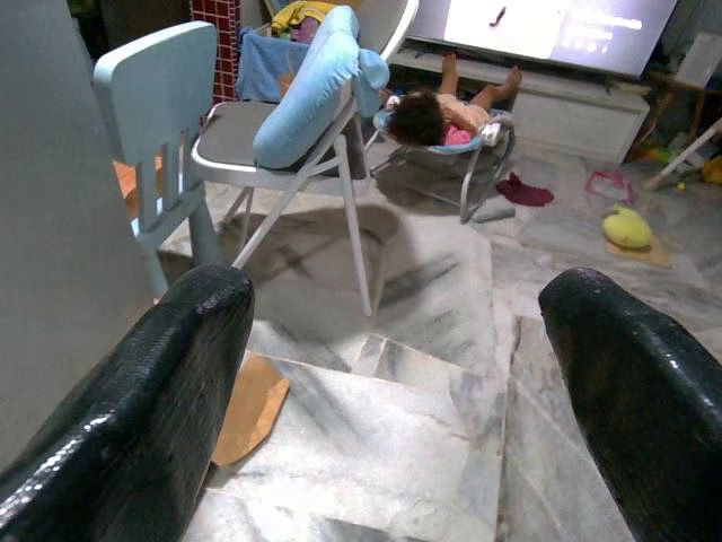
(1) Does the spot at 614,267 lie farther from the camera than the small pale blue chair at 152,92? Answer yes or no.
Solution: yes
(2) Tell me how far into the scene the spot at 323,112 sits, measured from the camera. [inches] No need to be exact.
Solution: roughly 31in
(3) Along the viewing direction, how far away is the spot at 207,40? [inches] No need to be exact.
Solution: roughly 36in
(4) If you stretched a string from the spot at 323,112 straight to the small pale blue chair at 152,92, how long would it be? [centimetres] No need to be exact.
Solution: roughly 29cm
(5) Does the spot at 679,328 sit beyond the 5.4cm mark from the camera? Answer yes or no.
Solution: yes
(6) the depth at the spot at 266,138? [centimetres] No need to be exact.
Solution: roughly 85cm
